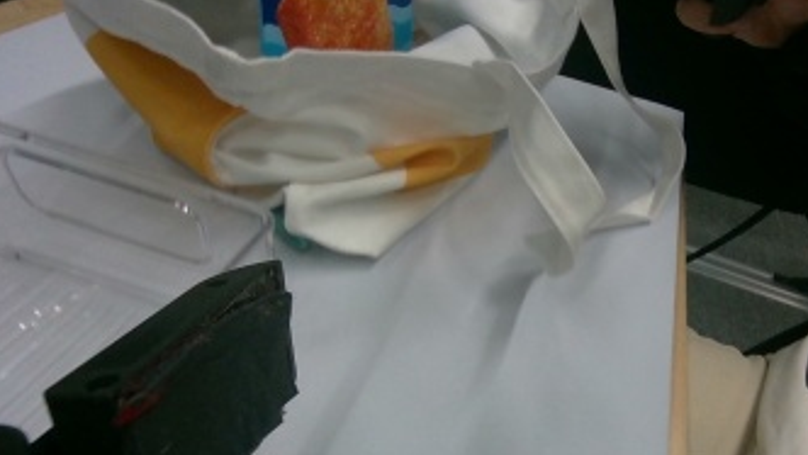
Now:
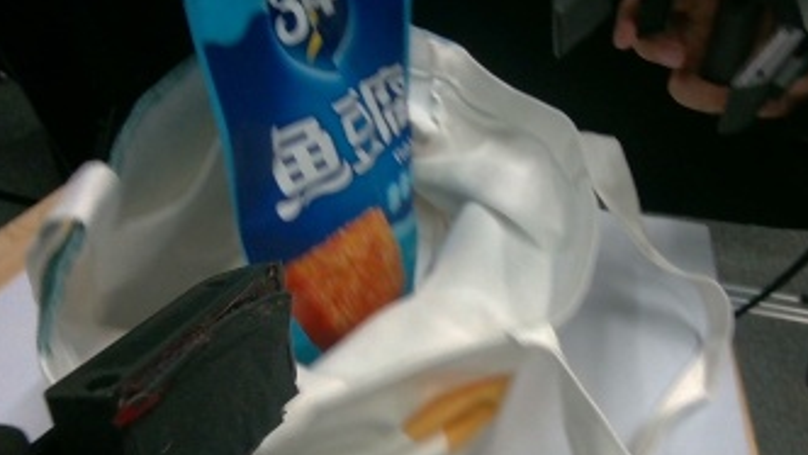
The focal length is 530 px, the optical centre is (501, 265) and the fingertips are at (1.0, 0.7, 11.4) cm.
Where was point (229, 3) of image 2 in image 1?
out of view
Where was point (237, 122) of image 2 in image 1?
out of view
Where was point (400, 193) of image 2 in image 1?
out of view
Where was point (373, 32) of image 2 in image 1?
out of view
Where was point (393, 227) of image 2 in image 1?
[389, 6]
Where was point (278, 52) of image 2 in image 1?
out of view
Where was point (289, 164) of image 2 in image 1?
out of view
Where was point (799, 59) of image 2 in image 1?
out of view
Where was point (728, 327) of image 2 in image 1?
[679, 166]
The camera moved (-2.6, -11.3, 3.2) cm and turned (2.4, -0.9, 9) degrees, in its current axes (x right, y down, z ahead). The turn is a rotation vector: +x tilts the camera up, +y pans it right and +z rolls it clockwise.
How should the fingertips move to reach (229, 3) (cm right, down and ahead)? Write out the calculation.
In image 1: out of view, so can't triangulate
Estimated depth ~ 18.4 cm
Right of the camera = (x - centre x) * depth / focal length = (229 - 501) * 18.4 / 530 = -9.4 cm
Down from the camera = (y - centre y) * depth / focal length = (3 - 265) * 18.4 / 530 = -9.1 cm
From the fingertips = (right, down, depth) - fingertips = (-9.4, -9.1, 18.4) - (1.0, 0.7, 11.4) = (-10.4, -9.8, 7.0) cm
Between the fingers? no
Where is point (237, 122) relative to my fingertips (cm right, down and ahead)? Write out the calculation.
In image 1: out of view, so can't triangulate
Estimated depth ~ 19.7 cm
Right of the camera = (x - centre x) * depth / focal length = (237 - 501) * 19.7 / 530 = -9.8 cm
Down from the camera = (y - centre y) * depth / focal length = (122 - 265) * 19.7 / 530 = -5.3 cm
From the fingertips = (right, down, depth) - fingertips = (-9.8, -5.3, 19.7) - (1.0, 0.7, 11.4) = (-10.8, -6.0, 8.3) cm
Between the fingers? no
